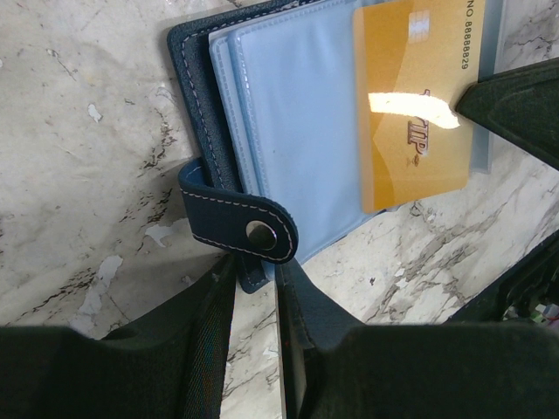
Input: Need the farther of the snap strap @ (236,218) and the spot at (492,277) from the camera.
Output: spot at (492,277)
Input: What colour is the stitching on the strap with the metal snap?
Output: White
Input: How far from the camera would you say the spot at (35,234) is? [centimetres] Digits only.
Output: 10.6
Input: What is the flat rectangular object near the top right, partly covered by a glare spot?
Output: A plastic card
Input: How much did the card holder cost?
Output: The photo can't show that.
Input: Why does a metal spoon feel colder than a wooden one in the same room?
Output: Metal conducts heat away from your hand faster than wood does.
